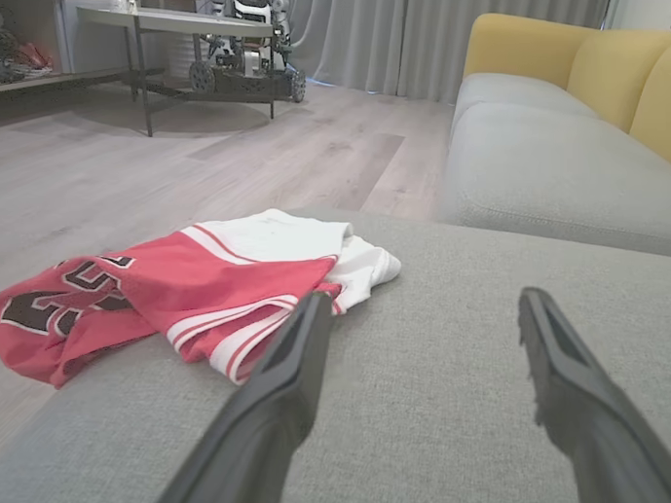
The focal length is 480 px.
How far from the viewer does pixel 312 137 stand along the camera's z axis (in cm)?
217.9

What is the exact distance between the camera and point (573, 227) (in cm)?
68.6

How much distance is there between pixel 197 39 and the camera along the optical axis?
272.2 cm

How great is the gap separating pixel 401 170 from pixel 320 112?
1011 mm

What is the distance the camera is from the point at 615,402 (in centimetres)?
6.7

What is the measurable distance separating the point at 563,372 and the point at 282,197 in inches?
58.96

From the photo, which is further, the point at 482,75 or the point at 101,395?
the point at 482,75

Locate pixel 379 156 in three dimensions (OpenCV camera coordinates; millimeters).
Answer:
(179, -405, 1998)

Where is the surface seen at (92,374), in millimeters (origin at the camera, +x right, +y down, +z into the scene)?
(-165, 83, 358)

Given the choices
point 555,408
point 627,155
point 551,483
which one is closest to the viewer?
point 555,408

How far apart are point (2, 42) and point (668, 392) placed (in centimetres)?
252.2

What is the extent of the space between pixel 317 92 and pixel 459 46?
3.425ft

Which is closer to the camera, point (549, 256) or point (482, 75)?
point (549, 256)

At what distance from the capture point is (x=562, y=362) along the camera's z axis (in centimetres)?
7.6

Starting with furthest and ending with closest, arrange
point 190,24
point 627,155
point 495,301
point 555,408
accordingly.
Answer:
point 190,24 → point 627,155 → point 495,301 → point 555,408

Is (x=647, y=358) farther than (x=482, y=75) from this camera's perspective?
No

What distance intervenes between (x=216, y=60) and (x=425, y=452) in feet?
9.203

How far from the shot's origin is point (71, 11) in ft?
6.793

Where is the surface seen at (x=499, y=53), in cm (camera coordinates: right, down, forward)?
(88.4, -109.1, 246.4)

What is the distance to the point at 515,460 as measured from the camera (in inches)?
10.39

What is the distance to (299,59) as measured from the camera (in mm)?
3579

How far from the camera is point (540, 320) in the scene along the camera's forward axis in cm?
8.7

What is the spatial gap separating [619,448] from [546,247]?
48.2 centimetres
